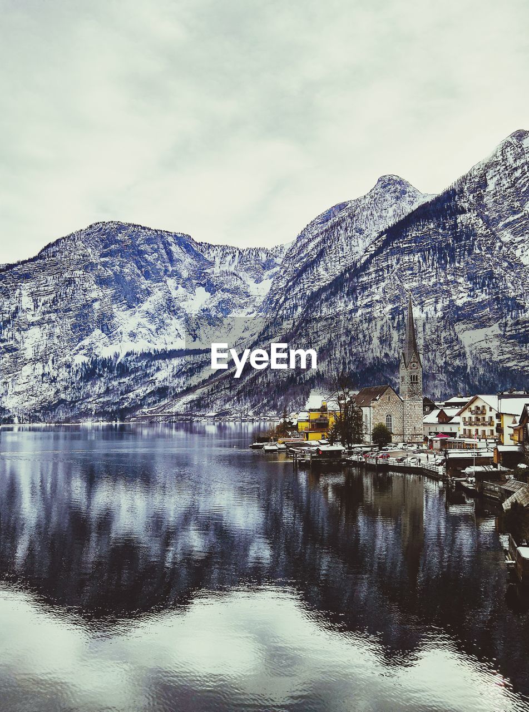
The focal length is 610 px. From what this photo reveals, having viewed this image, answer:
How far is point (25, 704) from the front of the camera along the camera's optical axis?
24375 mm

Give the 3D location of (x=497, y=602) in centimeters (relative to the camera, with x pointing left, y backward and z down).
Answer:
(-1291, -3406, 1367)

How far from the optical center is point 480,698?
24.1m

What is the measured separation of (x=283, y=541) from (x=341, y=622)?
18972 mm

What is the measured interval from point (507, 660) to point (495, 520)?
106ft

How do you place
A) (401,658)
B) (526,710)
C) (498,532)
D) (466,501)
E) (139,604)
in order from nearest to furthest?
(526,710), (401,658), (139,604), (498,532), (466,501)

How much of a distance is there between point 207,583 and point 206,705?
14.7 metres

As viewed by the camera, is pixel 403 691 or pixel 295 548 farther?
pixel 295 548

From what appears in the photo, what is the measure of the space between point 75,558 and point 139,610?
13.3 m

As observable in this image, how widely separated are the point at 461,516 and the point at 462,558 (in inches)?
693

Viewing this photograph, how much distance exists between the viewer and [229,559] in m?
44.7

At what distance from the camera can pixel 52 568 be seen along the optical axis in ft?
140

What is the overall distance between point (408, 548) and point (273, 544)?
34.7 feet

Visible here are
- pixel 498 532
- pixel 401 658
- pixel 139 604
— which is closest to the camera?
pixel 401 658

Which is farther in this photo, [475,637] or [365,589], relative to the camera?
[365,589]

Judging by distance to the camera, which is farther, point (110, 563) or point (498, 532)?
point (498, 532)

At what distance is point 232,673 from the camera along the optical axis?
26.7m

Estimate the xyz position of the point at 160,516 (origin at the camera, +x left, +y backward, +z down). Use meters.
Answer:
(10.60, -62.50, 16.35)

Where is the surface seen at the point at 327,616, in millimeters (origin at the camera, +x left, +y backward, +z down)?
(-3389, -32781, 13927)

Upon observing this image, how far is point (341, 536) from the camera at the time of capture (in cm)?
5259

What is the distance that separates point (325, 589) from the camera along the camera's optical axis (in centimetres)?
3738

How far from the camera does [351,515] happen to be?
6250cm

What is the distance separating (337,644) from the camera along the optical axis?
2916cm
